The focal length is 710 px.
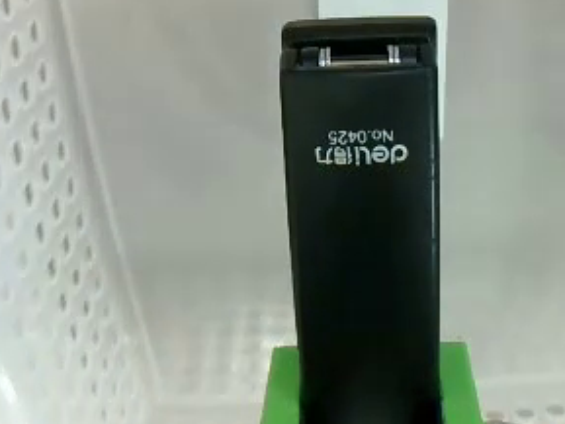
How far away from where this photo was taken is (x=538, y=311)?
9.24 inches

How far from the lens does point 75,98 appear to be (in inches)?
7.86

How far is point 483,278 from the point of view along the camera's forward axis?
22.8 cm

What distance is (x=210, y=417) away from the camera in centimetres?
26.1

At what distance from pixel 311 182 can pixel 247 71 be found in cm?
8.7

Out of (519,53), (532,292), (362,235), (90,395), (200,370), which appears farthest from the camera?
(200,370)

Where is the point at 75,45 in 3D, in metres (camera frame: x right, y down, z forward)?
(-0.060, -0.046, 0.192)

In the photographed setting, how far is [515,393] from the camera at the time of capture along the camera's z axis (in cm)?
25.0

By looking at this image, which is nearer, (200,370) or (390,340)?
(390,340)

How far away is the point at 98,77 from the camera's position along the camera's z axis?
0.648 feet

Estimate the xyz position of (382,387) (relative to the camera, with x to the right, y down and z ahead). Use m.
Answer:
(0.018, 0.032, 0.125)

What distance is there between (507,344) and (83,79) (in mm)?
169

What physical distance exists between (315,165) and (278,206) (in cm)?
10.2

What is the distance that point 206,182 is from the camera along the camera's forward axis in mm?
214

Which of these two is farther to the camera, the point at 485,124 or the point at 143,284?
the point at 143,284

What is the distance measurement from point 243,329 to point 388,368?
0.412 ft

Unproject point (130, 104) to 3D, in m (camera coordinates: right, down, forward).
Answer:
(-0.045, -0.031, 0.201)

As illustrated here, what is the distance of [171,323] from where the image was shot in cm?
24.5

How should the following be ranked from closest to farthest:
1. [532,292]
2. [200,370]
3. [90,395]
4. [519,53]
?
[519,53]
[90,395]
[532,292]
[200,370]

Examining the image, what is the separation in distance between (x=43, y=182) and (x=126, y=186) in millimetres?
34

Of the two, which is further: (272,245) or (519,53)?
(272,245)

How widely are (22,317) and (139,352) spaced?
0.079m

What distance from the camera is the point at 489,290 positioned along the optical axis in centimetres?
23.0
